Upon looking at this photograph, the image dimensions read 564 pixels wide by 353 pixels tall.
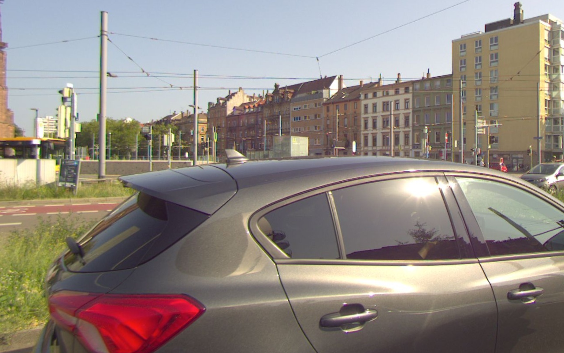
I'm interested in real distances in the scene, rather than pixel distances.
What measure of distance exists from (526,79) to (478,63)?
944 centimetres

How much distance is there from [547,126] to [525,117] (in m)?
4.86

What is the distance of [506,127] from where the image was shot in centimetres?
6686

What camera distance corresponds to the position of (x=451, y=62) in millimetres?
74838

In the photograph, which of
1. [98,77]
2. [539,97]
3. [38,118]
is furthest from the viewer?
[539,97]

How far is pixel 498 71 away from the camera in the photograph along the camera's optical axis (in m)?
67.6

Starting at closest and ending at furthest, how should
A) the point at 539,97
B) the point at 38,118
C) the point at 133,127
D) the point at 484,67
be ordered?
1. the point at 133,127
2. the point at 38,118
3. the point at 539,97
4. the point at 484,67

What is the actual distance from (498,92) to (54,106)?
219ft

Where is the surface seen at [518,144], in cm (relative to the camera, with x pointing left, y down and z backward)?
(-3787, -481, -6543)

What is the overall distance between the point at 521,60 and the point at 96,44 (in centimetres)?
6608

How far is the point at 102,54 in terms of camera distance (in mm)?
18578

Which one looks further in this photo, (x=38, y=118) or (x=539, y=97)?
(x=539, y=97)

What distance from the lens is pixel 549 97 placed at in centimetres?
6531

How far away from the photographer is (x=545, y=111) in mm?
64723

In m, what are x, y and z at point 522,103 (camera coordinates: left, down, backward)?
(-38.30, -10.96, -64.52)

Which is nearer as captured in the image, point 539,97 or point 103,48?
point 103,48

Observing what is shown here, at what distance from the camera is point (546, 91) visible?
65.3 m

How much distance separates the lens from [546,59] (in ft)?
212

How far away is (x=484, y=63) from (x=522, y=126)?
1249 centimetres

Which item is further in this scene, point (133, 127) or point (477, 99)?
point (477, 99)

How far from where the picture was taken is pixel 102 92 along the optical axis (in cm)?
1852

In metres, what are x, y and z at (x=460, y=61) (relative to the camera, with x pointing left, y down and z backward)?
(-31.95, -19.72, -73.56)

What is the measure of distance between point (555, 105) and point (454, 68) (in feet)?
58.6
